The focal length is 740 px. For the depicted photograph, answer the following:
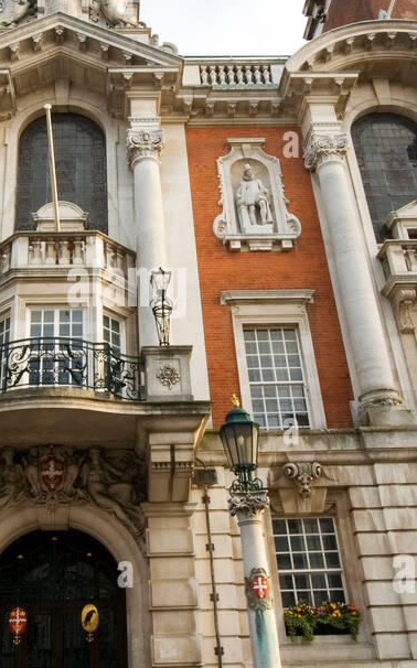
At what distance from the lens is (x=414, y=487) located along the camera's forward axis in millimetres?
16316

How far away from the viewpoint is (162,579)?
14.2 meters

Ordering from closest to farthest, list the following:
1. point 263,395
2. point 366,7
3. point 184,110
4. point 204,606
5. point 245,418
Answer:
1. point 245,418
2. point 204,606
3. point 263,395
4. point 184,110
5. point 366,7

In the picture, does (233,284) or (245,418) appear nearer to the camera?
(245,418)

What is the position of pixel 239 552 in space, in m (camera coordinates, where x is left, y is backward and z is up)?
(-0.61, -15.38, -4.51)

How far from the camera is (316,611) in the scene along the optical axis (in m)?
15.2

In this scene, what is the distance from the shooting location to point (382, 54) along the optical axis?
2228 centimetres

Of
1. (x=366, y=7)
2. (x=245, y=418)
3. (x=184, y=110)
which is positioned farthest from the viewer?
(x=366, y=7)

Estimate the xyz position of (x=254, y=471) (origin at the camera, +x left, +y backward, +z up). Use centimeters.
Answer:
(-67, -1141, -209)

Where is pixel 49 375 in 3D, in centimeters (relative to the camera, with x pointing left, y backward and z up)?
(326, -1480, -84)

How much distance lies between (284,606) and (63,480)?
5.20 meters

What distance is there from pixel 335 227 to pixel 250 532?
10.5 m

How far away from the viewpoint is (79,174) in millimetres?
20342

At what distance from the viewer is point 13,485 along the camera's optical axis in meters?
14.8

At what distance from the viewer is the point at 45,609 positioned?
1484cm

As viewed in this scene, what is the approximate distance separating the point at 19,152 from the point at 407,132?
11.4 metres

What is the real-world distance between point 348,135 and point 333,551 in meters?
11.8

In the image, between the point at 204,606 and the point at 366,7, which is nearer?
the point at 204,606

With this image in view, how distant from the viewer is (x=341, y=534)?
16.2m

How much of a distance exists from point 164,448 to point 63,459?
2.30m

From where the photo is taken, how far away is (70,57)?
20649 mm

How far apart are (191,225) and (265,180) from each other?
2.91m
